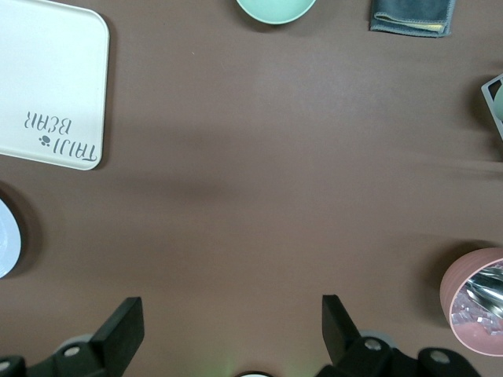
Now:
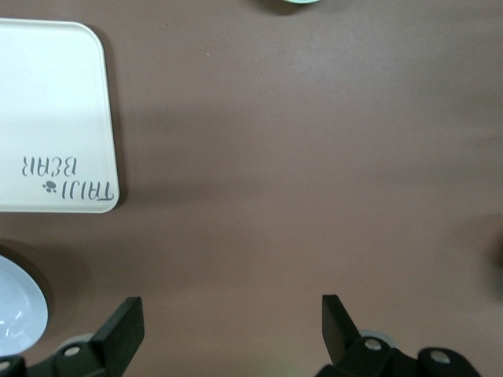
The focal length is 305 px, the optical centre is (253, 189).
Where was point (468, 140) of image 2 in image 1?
[405, 163]
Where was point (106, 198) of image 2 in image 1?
[90, 159]
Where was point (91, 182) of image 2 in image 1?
[80, 143]
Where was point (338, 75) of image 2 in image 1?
[299, 89]
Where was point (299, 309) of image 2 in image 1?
[241, 290]
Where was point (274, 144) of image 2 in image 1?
[238, 138]
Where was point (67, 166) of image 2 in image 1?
[62, 125]
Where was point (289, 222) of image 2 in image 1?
[242, 209]
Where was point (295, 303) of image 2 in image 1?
[238, 285]
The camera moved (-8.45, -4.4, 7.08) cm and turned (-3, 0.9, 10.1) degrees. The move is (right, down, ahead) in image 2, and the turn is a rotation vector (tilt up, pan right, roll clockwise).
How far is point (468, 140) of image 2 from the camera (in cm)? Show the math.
In image 1: (405, 163)
Lens distortion: small
With the camera's turn undone = (405, 163) rotated by (3, -0.9, -10.1) degrees = (392, 121)
Disparity in x = 392 − 468 = -76 px
Pixels from centre = 392 − 253 = 139 px
Depth = (focal length × move right − pixels from centre × move ahead) / disparity = (305 × (-8.45) − 139 × 7.08) / (-76) = (-2577.25 − 984.12) / (-76) = -3561.37 / (-76) = 46.9 cm
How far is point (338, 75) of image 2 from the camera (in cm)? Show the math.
In image 1: (299, 89)
Lens distortion: small
With the camera's turn undone = (299, 89) rotated by (3, -0.9, -10.1) degrees = (275, 65)
Disparity in x = 275 − 338 = -63 px
Pixels from centre = 275 − 253 = 22 px
Depth = (focal length × move right − pixels from centre × move ahead) / disparity = (305 × (-8.45) − 22 × 7.08) / (-63) = (-2577.25 − 155.76) / (-63) = -2733.01 / (-63) = 43.4 cm
